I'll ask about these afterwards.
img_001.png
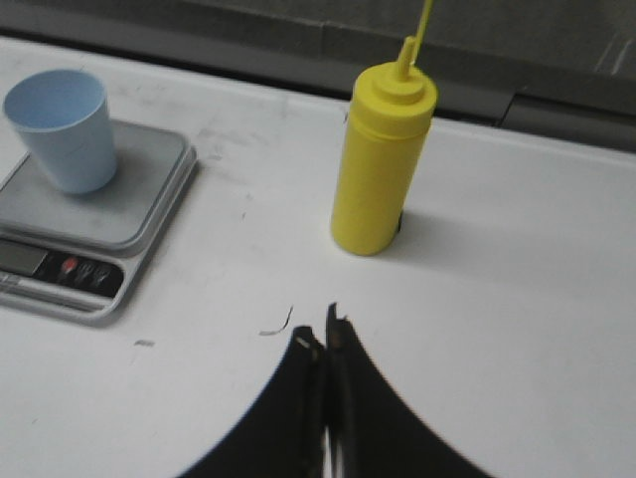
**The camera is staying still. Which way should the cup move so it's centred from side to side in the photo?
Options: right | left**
right

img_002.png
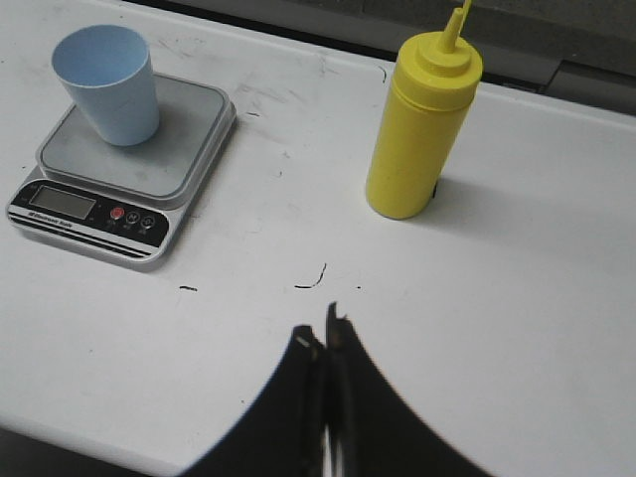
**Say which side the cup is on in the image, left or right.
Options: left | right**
left

